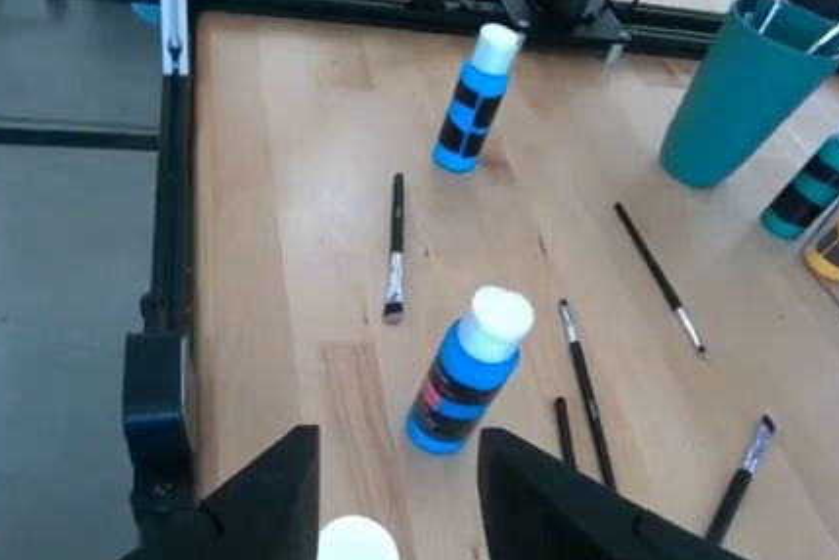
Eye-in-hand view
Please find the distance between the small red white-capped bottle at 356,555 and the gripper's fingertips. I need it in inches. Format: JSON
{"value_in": 3.6}
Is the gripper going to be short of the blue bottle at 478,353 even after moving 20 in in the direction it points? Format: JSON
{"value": false}
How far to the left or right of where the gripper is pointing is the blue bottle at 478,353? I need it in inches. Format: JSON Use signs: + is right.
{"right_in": 1.7}
